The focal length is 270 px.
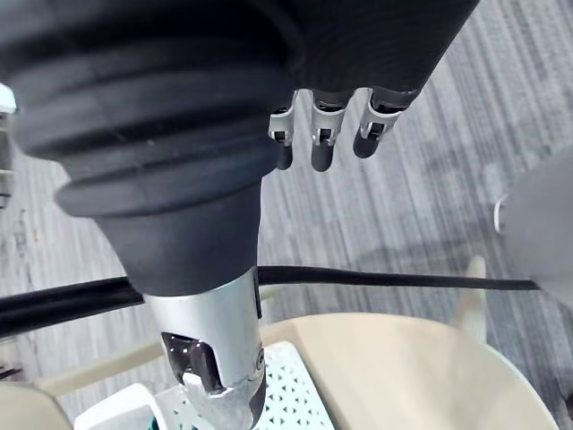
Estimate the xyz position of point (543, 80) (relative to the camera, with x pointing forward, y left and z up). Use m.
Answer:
(0.479, -0.480, 0.265)

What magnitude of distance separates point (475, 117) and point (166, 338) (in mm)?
682

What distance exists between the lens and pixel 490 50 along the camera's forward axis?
525 millimetres

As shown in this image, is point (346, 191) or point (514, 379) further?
point (346, 191)

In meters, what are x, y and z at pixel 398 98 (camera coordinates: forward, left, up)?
(0.108, -0.047, 0.051)

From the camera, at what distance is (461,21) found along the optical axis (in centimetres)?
6.1

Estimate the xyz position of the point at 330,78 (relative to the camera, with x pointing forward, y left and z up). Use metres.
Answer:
(0.074, -0.014, 0.041)

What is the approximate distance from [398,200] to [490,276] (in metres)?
0.234

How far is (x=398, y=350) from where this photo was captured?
0.226 m

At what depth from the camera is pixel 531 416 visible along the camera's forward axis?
17.6cm

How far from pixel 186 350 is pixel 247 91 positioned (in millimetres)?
59

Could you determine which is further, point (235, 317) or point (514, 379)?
point (514, 379)

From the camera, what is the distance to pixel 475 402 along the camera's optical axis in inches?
7.70

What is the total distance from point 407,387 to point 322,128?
217 millimetres

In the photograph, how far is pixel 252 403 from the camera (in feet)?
0.271

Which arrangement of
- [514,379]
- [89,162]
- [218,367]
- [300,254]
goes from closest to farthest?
[89,162] → [218,367] → [514,379] → [300,254]

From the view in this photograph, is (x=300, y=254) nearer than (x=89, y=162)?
No

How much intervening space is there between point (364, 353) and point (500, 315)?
455mm

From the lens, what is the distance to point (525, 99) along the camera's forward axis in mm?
495

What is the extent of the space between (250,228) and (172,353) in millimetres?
36

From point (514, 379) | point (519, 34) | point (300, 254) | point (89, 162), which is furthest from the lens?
point (300, 254)

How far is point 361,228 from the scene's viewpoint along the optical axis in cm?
68.8

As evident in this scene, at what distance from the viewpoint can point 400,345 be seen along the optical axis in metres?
0.225
